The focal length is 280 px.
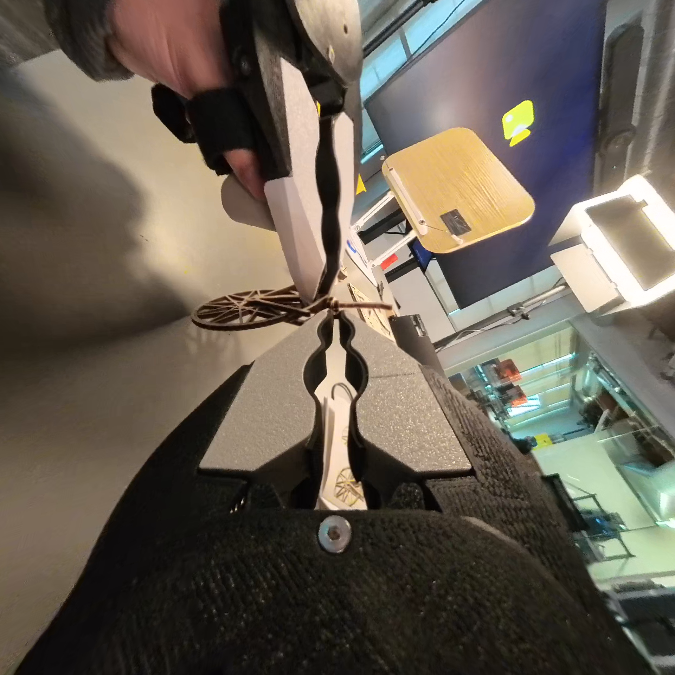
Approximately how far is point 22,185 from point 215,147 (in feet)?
0.27

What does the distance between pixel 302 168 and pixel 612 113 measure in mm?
2051

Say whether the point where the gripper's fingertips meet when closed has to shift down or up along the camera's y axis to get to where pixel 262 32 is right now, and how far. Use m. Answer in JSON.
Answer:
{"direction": "up", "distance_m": 0.094}

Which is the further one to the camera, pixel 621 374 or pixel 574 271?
pixel 621 374

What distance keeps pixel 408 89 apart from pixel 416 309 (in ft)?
11.51

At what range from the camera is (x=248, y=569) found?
0.05 meters

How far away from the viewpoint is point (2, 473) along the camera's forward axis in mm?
82

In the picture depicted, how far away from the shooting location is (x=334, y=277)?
163 mm

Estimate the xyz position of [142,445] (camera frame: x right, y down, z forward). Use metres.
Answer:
(-0.079, 0.044, 0.115)

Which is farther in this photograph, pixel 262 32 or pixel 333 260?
pixel 333 260

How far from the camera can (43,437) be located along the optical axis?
0.09 metres

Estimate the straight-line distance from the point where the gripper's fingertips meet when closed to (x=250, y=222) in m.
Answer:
0.07

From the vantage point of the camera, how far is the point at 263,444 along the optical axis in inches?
2.77

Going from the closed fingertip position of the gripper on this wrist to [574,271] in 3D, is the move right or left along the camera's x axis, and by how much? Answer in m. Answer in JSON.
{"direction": "right", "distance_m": 0.619}

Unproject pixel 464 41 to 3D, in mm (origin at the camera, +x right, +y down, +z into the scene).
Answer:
(521, -1214, 1161)

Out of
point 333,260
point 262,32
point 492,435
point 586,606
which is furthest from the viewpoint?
point 333,260

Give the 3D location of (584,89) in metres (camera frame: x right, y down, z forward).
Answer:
(1.170, -1.172, 1.340)

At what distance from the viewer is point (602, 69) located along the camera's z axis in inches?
51.43

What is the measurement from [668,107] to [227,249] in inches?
140.31

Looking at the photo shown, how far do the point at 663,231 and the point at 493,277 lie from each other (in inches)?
71.35

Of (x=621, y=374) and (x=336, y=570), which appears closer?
(x=336, y=570)

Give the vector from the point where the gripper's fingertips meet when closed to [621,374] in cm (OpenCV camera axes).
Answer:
(403.8, 54.6, 387.5)

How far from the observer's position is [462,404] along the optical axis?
0.08m

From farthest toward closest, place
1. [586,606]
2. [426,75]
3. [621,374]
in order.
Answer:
[621,374] > [426,75] > [586,606]

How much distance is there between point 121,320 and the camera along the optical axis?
131mm

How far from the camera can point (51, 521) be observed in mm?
85

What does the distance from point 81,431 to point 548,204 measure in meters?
2.35
